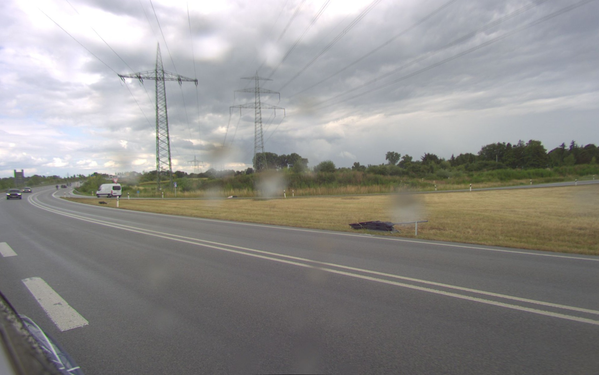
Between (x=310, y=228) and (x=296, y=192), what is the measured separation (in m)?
44.5

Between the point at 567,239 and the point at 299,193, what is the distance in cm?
4644

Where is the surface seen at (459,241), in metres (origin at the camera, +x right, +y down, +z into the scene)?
(4.55, 1.47, 8.62)

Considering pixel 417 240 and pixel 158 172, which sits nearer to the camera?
pixel 417 240

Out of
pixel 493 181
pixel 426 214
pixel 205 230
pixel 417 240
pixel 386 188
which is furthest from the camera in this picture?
pixel 493 181

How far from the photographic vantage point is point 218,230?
1190 cm

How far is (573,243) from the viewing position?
8307mm

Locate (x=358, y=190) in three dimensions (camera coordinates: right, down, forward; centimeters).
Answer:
(1137, 69, 5532)

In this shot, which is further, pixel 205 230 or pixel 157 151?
pixel 157 151

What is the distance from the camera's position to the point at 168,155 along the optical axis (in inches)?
2664

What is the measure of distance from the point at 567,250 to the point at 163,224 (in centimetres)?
1473

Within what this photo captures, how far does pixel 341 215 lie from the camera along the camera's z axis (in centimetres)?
1734

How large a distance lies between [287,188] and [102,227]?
44.9m

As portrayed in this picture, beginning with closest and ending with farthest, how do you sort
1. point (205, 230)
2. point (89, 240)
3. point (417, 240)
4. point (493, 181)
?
point (417, 240)
point (89, 240)
point (205, 230)
point (493, 181)

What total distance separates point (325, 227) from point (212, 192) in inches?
2004

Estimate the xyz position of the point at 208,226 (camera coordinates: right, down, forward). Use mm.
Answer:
(-3684, 1661, 13247)

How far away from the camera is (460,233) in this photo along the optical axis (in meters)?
10.5

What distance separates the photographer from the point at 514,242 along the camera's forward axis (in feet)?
27.0

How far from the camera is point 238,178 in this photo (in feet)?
207

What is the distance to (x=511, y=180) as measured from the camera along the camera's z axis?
69.8 meters

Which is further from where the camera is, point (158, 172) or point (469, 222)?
point (158, 172)

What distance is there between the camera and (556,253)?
6758mm

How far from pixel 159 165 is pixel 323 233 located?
64.5 m
